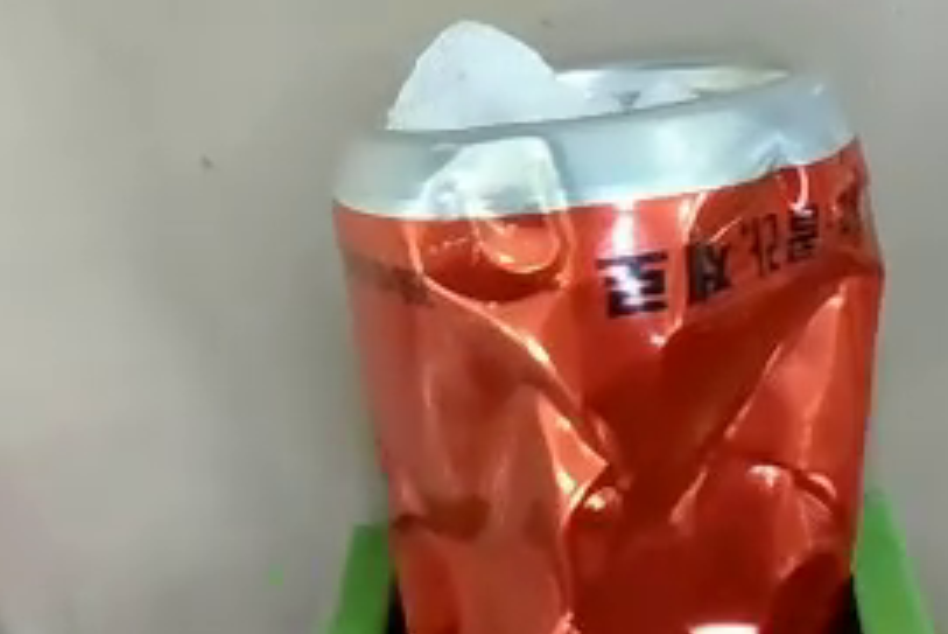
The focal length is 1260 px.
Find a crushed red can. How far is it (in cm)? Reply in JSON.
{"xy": [610, 313], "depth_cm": 10.5}
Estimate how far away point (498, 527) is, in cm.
11.0
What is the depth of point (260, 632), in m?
0.17
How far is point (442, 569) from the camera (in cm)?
11.4
